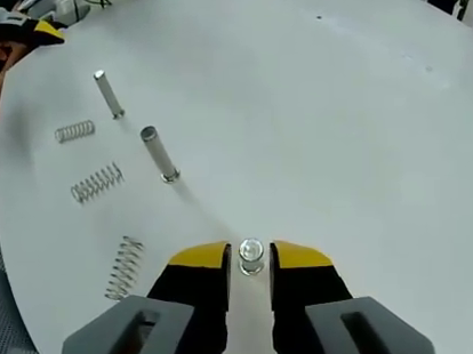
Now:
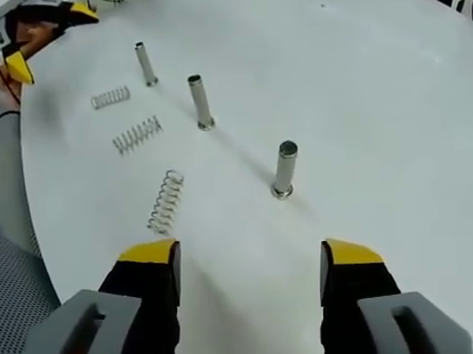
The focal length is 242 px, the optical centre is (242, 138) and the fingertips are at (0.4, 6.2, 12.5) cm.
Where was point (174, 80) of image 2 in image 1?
[142, 112]
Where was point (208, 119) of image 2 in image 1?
[172, 171]
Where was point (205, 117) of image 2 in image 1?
[167, 170]
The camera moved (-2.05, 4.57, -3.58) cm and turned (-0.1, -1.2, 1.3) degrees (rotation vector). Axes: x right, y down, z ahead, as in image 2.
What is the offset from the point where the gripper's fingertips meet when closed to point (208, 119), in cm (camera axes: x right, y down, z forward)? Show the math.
Match in image 1: (172, 171)
Lens distortion: small
With the camera's turn undone = (172, 171) rotated by (0.1, 1.2, -1.3) degrees = (178, 172)
Shift in y = 172 - 119 = 53 px
Pixels from centre = 172 - 138 = 34 px
Depth = (focal length * move down - pixels from centre * move ahead) / shift = (242 * 4.57 - 34 * (-3.58)) / 53 = (1105.94 - (-121.72)) / 53 = 1227.66 / 53 = 23.2 cm
Right of the camera = (x - centre x) * depth / focal length = (208 - 242) * 23.2 / 242 = -3.3 cm
Down from the camera = (y - centre y) * depth / focal length = (119 - 138) * 23.2 / 242 = -1.8 cm
Offset = (right, down, depth) - fingertips = (-3.3, -1.8, 23.2) - (0.4, 6.2, 12.5) = (-3.7, -8.0, 10.7) cm
If I closed now, would that point be between the fingertips? no
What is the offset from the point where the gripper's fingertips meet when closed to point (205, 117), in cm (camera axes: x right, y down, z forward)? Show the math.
Match in image 1: (167, 170)
Lens distortion: small
With the camera's turn undone = (167, 170) rotated by (0.1, 1.2, -1.3) degrees = (173, 171)
Shift in y = 171 - 117 = 54 px
Pixels from centre = 171 - 138 = 33 px
Depth = (focal length * move down - pixels from centre * move ahead) / shift = (242 * 4.57 - 33 * (-3.58)) / 54 = (1105.94 - (-118.14)) / 54 = 1224.08 / 54 = 22.7 cm
Right of the camera = (x - centre x) * depth / focal length = (205 - 242) * 22.7 / 242 = -3.5 cm
Down from the camera = (y - centre y) * depth / focal length = (117 - 138) * 22.7 / 242 = -2.0 cm
Offset = (right, down, depth) - fingertips = (-3.5, -2.0, 22.7) - (0.4, 6.2, 12.5) = (-3.9, -8.2, 10.2) cm
If I closed now, would that point be between the fingertips? no
